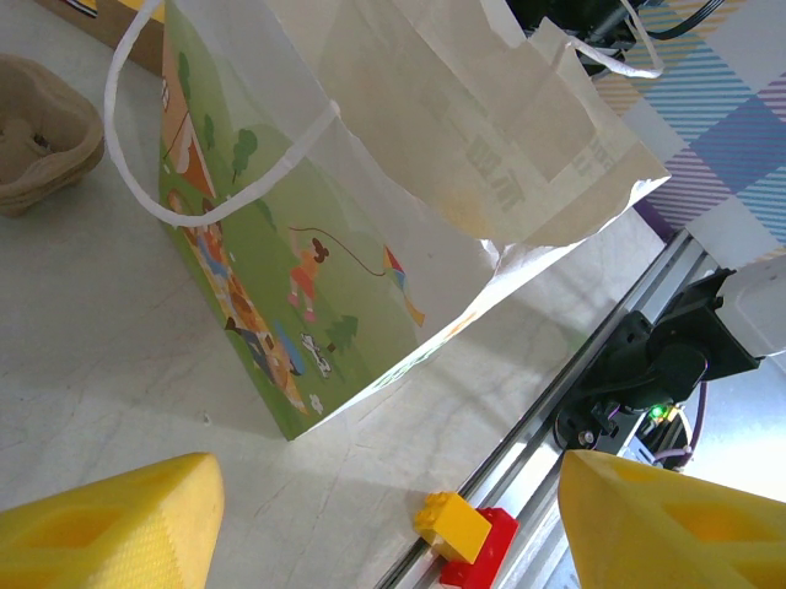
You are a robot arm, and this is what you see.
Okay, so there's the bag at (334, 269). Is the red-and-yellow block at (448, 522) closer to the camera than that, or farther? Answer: farther
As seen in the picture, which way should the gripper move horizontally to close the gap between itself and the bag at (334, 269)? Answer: left
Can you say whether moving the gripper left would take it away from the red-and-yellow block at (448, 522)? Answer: yes
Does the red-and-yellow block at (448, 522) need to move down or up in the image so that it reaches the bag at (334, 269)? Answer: up
